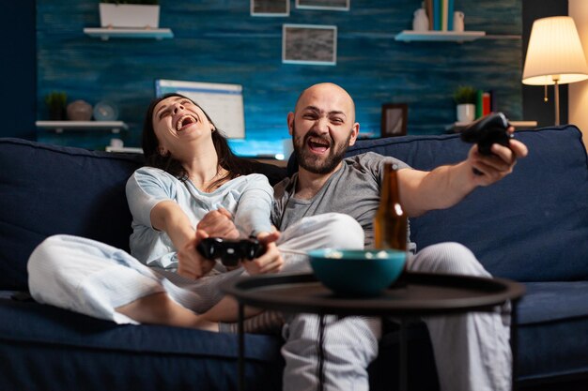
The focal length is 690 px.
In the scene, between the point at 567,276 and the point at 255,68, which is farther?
the point at 255,68

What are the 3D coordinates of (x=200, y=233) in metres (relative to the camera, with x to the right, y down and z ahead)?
(-0.19, 0.08, 1.39)

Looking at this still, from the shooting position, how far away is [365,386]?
1.39 m

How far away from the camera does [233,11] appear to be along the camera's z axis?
4.73 metres

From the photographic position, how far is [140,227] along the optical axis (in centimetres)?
199

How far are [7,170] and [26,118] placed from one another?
2.75 meters

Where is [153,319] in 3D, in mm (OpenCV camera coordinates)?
(-332, 293, 1619)

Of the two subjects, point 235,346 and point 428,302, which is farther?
point 235,346

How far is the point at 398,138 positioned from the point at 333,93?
0.29m

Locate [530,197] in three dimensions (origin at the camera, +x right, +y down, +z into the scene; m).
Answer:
(0.75, 0.01, 2.17)

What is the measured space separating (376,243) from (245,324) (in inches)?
20.3

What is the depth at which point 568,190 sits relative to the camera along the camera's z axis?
86.7 inches

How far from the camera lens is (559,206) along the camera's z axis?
2180 mm

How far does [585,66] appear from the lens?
4.02 meters

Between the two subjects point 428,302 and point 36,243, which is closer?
point 428,302

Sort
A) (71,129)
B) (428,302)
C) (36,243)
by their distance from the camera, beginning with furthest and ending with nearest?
(71,129), (36,243), (428,302)

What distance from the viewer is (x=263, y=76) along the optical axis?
15.7 ft

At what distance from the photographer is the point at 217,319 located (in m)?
1.67

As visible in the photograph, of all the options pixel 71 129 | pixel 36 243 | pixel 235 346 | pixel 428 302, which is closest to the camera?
pixel 428 302

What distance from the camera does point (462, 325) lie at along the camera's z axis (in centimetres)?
141

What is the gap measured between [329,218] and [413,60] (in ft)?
11.3

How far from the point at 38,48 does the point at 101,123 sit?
0.75m

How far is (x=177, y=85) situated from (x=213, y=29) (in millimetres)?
561
